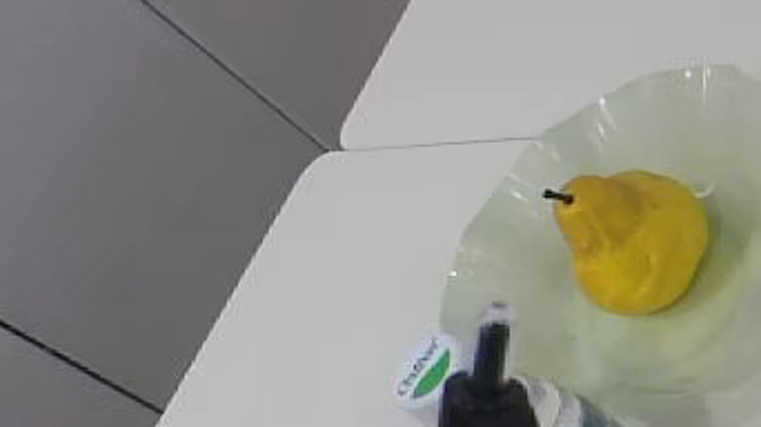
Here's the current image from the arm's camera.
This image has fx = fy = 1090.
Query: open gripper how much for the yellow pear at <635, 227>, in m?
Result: 0.069
